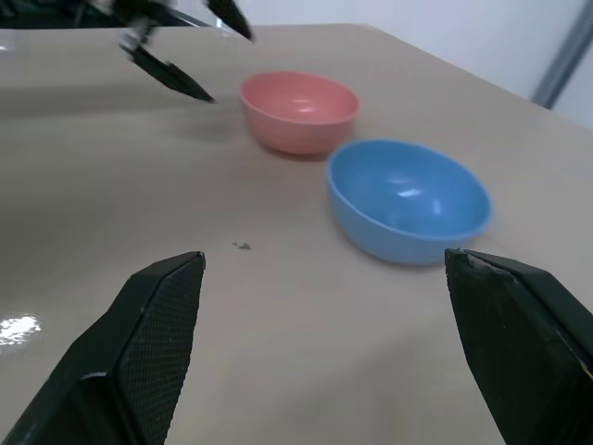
Q1. The point at column 283, row 133 or the point at column 334, row 169: which one is nearer the camera?
A1. It's the point at column 334, row 169.

Q2. The point at column 413, row 151 or the point at column 566, row 57: which one is nearer the camera?
A2. It's the point at column 413, row 151.

Q3. Distance, the point at column 334, row 169 to the point at column 566, row 57? Roughly is fine.
A3. About 78 centimeters apart.

Q4. quick q: the point at column 322, row 134 under 60 centimeters from the cam? True or false?
A4. true

